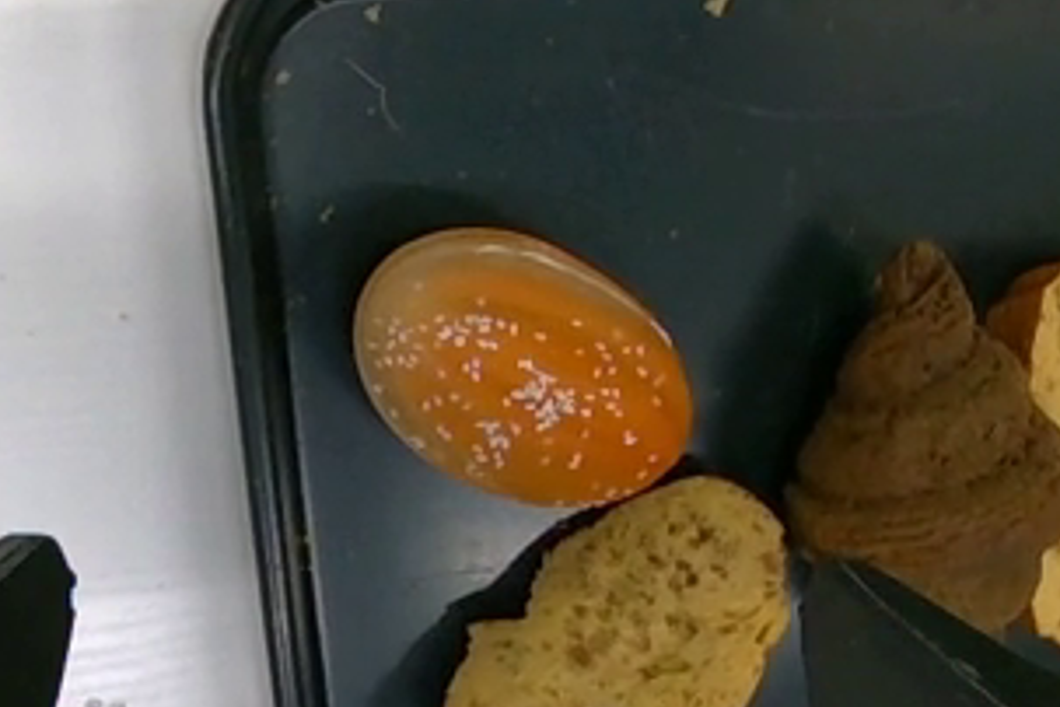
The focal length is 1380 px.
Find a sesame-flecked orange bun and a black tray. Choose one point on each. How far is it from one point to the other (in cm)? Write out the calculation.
Sesame-flecked orange bun: at (509, 358), depth ≈ 28.5 cm
Black tray: at (729, 96), depth ≈ 33.6 cm
Difference across the image ≈ 8.6 cm
Depth difference = 33.6 - 28.5 = 5.1 cm
Distance = √(difference across the image² + depth difference²) = √(8.6² + 5.1²) = 10.0 cm
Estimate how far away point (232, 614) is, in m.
0.324
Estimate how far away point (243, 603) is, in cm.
32.4
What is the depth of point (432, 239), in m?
0.300
